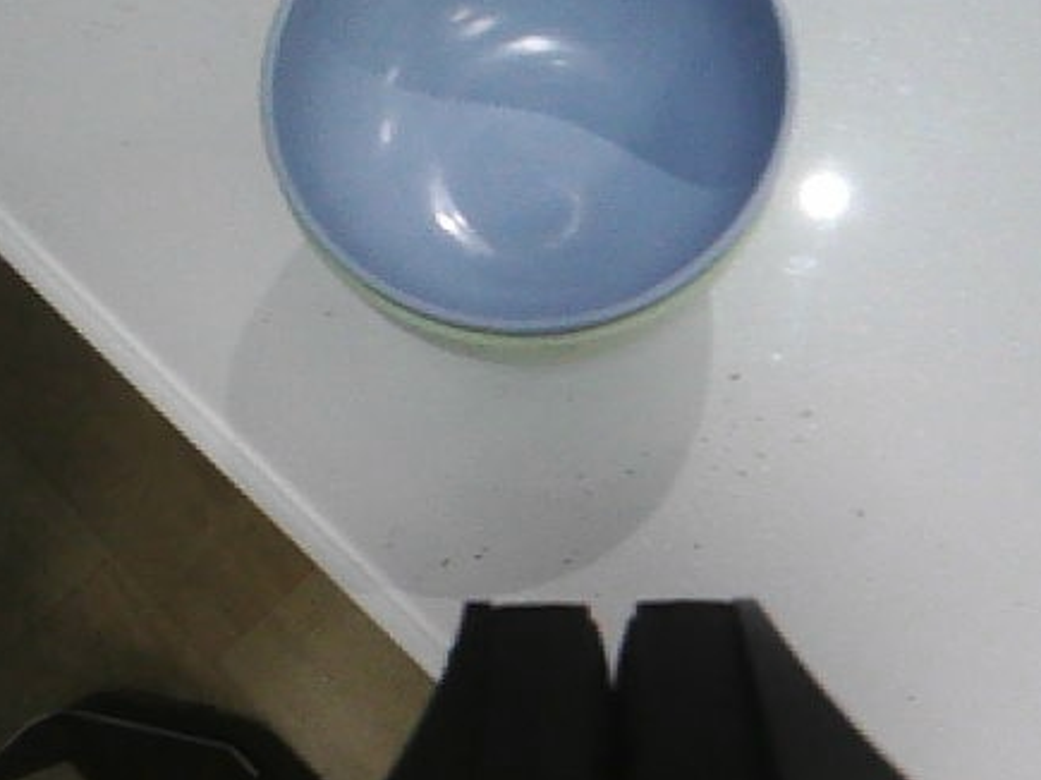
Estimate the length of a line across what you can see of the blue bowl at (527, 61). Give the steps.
Real span ~ 13.3 cm
Opposite edges: (264, 92), (786, 92)
Span in the image = 786 - 264 = 522 px
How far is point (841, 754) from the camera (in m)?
0.087
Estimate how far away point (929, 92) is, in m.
0.387
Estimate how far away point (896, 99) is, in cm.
38.6
